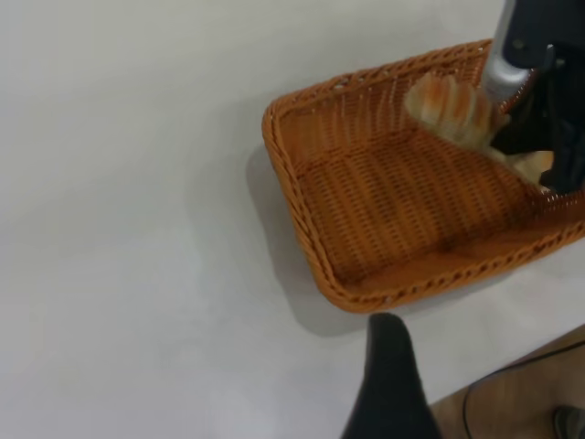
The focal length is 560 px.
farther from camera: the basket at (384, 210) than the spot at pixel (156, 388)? yes
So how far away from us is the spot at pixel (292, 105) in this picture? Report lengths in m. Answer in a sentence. The camera sees the spot at pixel (292, 105) at a depth of 0.470 m.
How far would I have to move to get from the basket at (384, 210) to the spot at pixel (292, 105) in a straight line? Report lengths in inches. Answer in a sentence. The basket at (384, 210) and the spot at pixel (292, 105) are 5.4 in apart.
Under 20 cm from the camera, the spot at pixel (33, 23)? no
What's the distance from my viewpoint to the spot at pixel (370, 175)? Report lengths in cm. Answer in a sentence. The spot at pixel (370, 175) is at a depth of 54.3 cm.
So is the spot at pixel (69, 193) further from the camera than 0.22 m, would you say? yes
